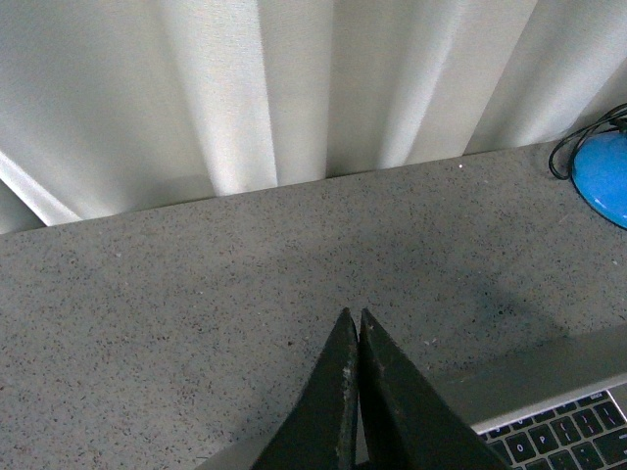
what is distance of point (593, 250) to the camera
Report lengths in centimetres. 38 centimetres from the camera.
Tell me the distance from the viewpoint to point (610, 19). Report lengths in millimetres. The camera is 321 millimetres from point (610, 19).
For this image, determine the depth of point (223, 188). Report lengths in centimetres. Around 40 centimetres.
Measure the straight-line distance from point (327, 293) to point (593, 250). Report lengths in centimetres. Looks like 27 centimetres.
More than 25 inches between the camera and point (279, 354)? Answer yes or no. no
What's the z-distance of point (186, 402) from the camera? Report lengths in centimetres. I'd say 30 centimetres.
